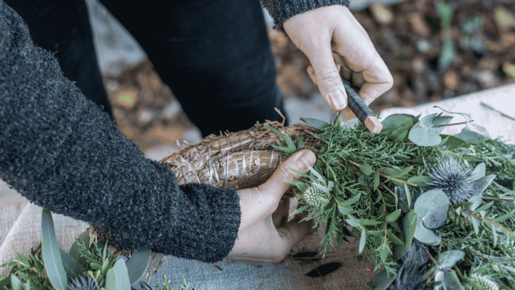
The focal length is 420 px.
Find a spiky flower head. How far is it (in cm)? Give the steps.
Location: (452, 180)
Endpoints: (435, 166), (470, 195)
Apparent size = √((470 - 435)² + (195 - 166)²) = 45 px
Actual size ≈ 6.0 cm
Distance = focal length · actual size / apparent size = 420 · 6.0 / 45 = 56.0 cm
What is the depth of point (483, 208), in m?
0.535
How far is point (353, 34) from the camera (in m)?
0.571
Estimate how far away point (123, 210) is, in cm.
49.6
